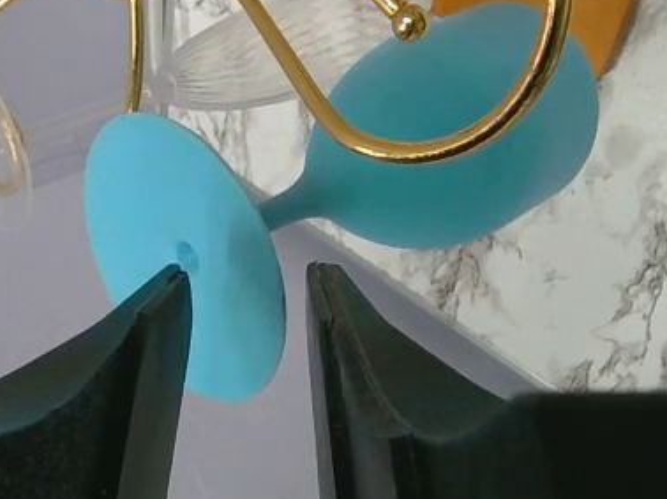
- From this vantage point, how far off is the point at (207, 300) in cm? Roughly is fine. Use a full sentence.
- The depth at the point at (207, 300) is 17 cm.
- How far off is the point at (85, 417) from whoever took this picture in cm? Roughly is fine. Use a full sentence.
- The estimated depth of the point at (85, 417) from the camera is 7 cm.
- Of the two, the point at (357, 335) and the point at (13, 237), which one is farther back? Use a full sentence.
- For the point at (357, 335) versus the point at (13, 237), the deeper object is the point at (13, 237).
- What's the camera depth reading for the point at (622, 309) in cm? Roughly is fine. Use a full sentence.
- From the lens, the point at (622, 309) is about 48 cm away.
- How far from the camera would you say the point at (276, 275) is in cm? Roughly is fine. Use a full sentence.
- The point at (276, 275) is at a depth of 15 cm.
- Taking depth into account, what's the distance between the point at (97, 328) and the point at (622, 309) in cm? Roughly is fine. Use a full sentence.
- From the point at (97, 328) to the point at (622, 309) it is 45 cm.
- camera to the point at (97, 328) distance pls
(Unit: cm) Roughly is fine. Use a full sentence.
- The estimated depth of the point at (97, 328) from the camera is 10 cm.
